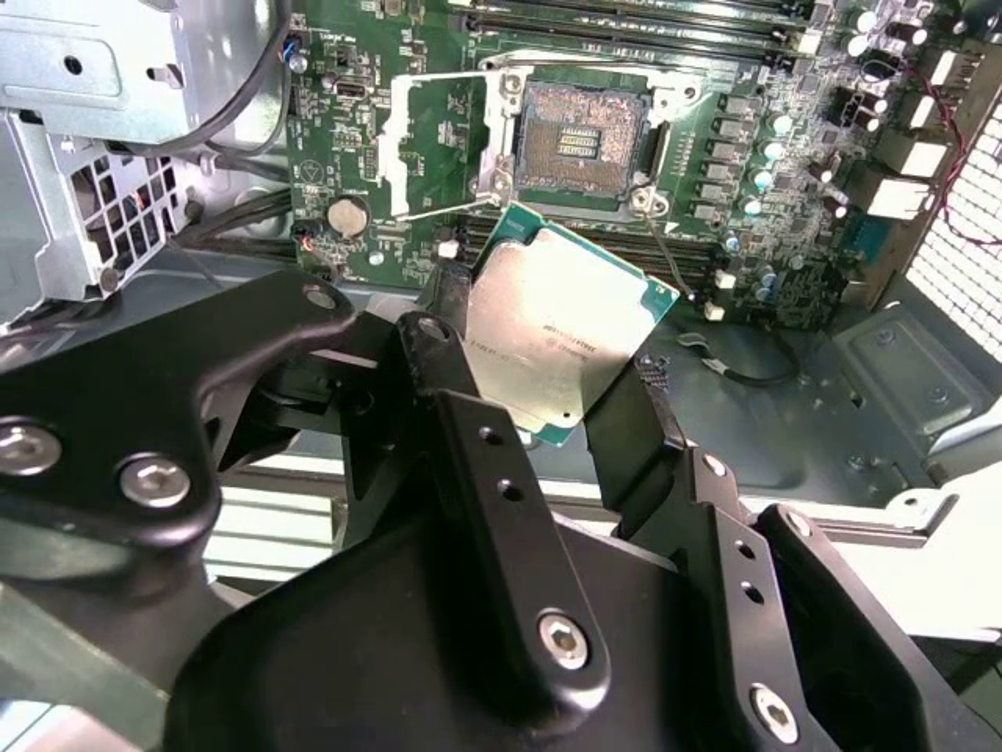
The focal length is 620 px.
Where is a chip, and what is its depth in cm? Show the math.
Location: (572, 312)
Opposite edges: (470, 286), (620, 372)
Size in the image = √((620 - 470)² + (372 - 286)²) = 173 px
Actual size ≈ 4.1 cm
Distance from the camera = focal length × actual size / size in the image = 620 × 4.1 / 173 = 14.7 cm
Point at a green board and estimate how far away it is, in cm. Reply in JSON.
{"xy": [783, 188], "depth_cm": 31.1}
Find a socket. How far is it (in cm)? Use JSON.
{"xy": [583, 129], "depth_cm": 29.5}
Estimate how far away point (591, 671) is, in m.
0.06
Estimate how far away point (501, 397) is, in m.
0.15
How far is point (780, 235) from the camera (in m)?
0.33
